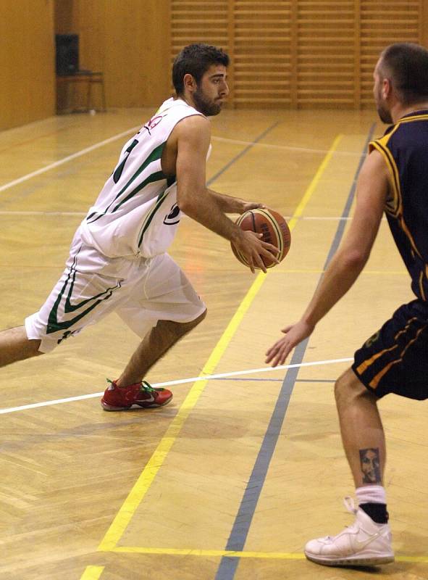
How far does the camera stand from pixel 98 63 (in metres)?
31.9

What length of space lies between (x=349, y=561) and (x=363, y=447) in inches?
14.2

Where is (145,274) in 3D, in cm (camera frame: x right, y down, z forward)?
(-30, -7, 666)

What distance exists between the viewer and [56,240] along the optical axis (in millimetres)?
13141

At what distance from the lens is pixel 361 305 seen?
31.9ft

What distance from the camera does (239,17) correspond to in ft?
104

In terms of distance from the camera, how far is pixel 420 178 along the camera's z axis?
168 inches

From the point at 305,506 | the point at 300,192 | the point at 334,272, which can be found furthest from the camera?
the point at 300,192

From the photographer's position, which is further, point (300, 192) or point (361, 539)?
point (300, 192)

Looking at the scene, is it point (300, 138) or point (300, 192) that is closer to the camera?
point (300, 192)

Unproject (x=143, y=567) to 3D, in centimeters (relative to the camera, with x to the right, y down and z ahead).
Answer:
(-22, 85, 469)

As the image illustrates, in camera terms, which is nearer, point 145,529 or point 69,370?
point 145,529

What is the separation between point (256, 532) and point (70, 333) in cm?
162

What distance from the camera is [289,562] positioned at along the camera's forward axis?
15.6 feet

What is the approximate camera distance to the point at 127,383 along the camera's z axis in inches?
277

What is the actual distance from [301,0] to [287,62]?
1316mm

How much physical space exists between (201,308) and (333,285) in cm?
251

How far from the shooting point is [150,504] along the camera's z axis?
5423 millimetres

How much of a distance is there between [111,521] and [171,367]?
9.20 ft

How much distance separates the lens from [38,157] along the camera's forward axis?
2105cm

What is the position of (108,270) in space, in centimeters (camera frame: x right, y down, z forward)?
(-44, -8, 641)

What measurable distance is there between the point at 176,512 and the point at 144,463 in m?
0.71

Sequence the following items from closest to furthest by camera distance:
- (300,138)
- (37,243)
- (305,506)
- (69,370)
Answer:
(305,506) → (69,370) → (37,243) → (300,138)
